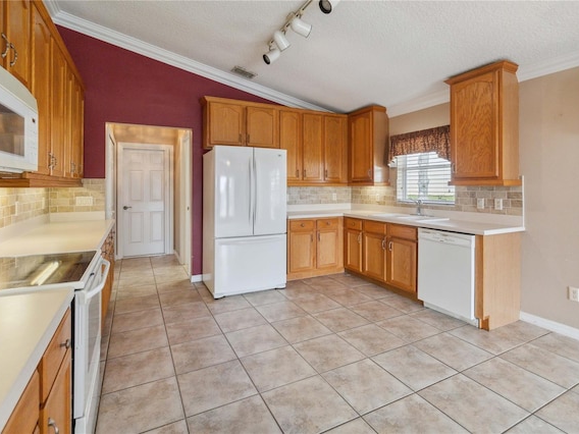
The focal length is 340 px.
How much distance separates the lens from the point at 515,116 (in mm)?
2978

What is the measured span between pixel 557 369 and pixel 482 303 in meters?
0.68

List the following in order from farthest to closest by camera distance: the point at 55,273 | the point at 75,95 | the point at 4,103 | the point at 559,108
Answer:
1. the point at 75,95
2. the point at 559,108
3. the point at 55,273
4. the point at 4,103

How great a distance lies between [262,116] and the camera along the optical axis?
4304mm

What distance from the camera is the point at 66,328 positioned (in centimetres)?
134

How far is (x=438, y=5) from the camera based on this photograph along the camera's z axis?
2377 mm

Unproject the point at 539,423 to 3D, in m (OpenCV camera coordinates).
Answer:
(1.31, 1.08, 1.74)

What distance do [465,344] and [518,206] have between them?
1.38m

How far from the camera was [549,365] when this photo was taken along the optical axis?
90.4 inches

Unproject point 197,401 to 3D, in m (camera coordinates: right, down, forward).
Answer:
(-0.53, 1.07, 1.96)

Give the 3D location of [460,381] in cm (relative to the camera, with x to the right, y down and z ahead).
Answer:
(109, 105, 212)

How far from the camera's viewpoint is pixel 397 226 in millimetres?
3716

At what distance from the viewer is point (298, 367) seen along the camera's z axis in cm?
231

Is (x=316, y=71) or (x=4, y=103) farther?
(x=316, y=71)

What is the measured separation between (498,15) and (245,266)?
3190 mm

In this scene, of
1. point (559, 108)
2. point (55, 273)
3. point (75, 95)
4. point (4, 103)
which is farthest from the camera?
point (75, 95)

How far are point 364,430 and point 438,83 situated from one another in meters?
3.35

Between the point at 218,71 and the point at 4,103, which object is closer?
the point at 4,103

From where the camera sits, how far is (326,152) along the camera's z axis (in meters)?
4.80

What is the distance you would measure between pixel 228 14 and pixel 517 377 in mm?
3550

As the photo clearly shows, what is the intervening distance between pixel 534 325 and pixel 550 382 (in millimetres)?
1020

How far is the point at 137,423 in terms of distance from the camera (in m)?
1.78

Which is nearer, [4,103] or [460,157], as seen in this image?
[4,103]
